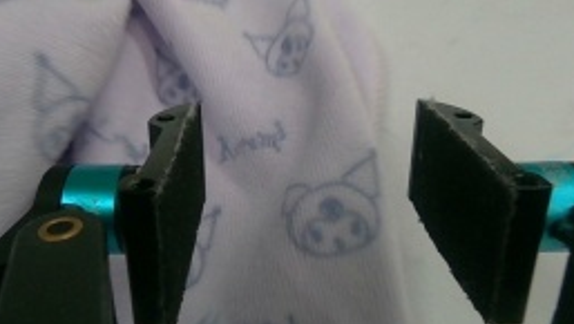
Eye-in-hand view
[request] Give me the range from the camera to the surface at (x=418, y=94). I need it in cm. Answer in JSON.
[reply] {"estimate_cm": 15.9}
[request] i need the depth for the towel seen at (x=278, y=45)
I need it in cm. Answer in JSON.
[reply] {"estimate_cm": 14.6}
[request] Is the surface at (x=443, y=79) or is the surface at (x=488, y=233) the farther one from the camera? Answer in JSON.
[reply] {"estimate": "surface at (x=443, y=79)"}
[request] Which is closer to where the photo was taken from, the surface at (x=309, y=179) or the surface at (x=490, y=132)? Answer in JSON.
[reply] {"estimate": "surface at (x=309, y=179)"}
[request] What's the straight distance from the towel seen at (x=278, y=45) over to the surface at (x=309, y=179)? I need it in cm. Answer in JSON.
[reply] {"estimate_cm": 4.6}
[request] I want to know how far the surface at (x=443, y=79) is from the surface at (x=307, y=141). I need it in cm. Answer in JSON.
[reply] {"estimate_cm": 6.0}
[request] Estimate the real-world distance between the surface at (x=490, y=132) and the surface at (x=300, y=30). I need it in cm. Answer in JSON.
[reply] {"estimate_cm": 6.6}
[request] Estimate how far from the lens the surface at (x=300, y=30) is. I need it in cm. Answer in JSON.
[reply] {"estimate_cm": 14.6}
